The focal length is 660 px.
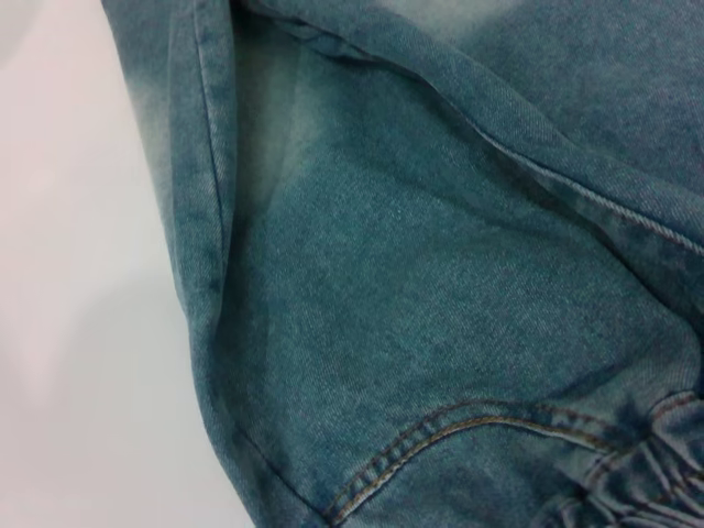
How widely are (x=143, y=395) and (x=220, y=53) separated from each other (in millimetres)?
169

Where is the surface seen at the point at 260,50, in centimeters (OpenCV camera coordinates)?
(-5.4, -11.7, 36.2)

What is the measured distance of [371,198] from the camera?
0.302m

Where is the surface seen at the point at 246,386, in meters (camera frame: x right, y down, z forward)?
(-0.048, 0.052, 0.287)

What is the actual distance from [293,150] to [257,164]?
19 millimetres

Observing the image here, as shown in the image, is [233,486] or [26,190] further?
[26,190]

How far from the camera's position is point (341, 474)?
260 mm

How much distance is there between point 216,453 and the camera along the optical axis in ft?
0.908

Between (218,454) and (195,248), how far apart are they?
0.302ft

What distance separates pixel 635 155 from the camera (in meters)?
0.271

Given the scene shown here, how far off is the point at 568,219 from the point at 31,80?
0.349m

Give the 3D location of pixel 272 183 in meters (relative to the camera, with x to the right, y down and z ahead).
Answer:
(-0.043, -0.040, 0.326)

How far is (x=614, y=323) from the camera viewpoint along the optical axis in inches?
9.66

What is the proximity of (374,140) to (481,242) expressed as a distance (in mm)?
78

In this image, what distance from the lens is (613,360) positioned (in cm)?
24.3

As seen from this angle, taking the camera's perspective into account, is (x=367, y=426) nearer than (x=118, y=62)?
Yes

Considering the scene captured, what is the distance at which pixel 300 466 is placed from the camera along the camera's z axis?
0.266 meters

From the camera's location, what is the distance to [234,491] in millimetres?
272

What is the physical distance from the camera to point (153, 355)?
31.2 centimetres

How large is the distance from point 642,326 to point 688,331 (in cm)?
1.5
